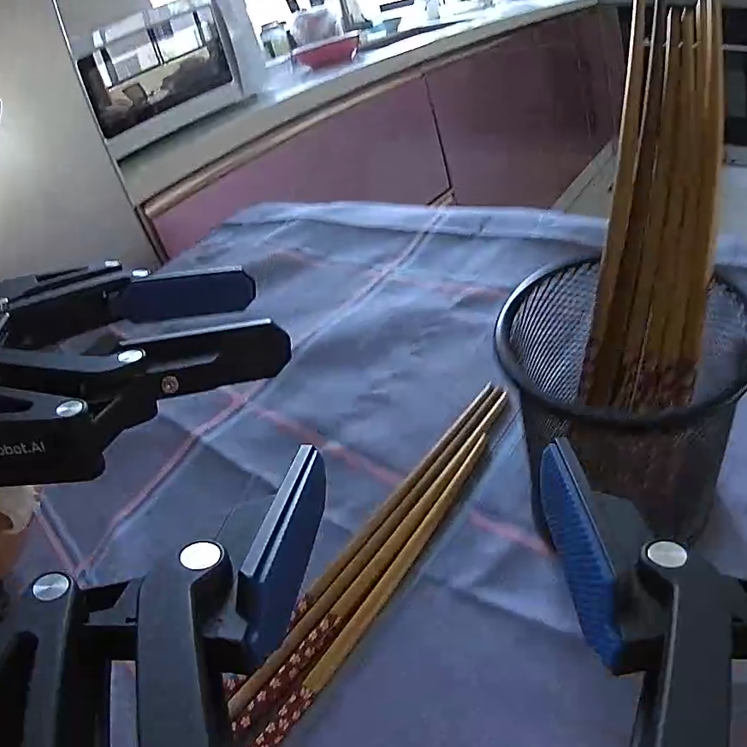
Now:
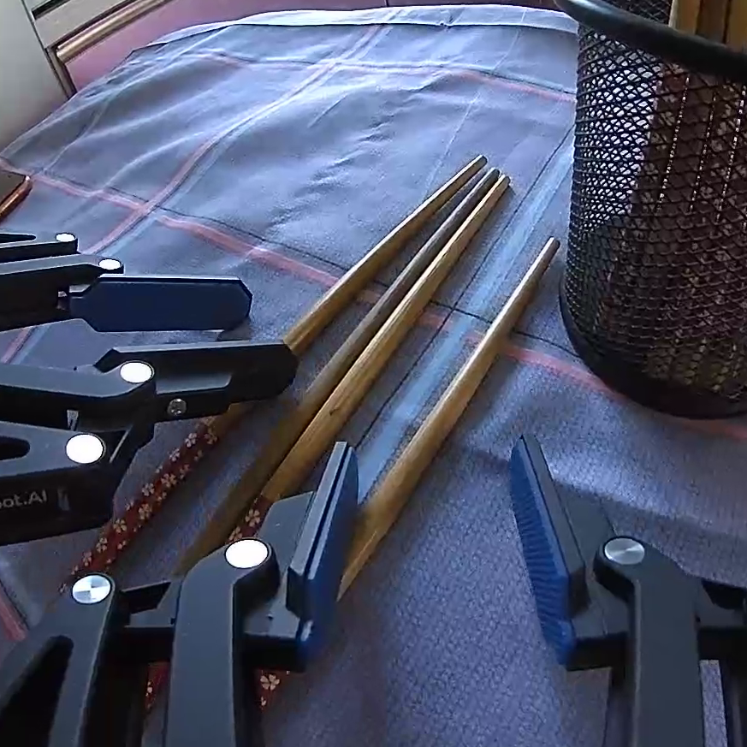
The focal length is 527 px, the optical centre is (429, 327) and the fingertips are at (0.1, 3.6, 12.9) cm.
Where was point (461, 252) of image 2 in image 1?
[473, 457]
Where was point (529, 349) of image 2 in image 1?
[501, 525]
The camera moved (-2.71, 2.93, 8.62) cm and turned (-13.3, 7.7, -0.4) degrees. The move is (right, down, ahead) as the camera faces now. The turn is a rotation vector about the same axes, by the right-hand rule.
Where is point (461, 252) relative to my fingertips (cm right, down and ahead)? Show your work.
In image 1: (473, 457)
Lens distortion: small
Corrected for the turn = (473, 457) rotated by (13.3, -7.7, 0.4) degrees = (401, 332)
Shift in y = 332 - 252 = 80 px
Pixels from centre = 332 - 327 = 5 px
Depth = (focal length * move down - pixels from centre * move ahead) / shift = (527 * 2.93 - 5 * 8.62) / 80 = (1544.11 - 43.1) / 80 = 1501.01 / 80 = 18.8 cm
Right of the camera = (x - centre x) * depth / focal length = (461 - 429) * 18.8 / 527 = 1.1 cm
Down from the camera = (y - centre y) * depth / focal length = (252 - 327) * 18.8 / 527 = -2.7 cm
Offset = (right, down, depth) - fingertips = (1.1, -2.7, 18.8) - (0.1, 3.6, 12.9) = (1.0, -6.3, 5.9) cm
Is that point where the fingertips would close? no
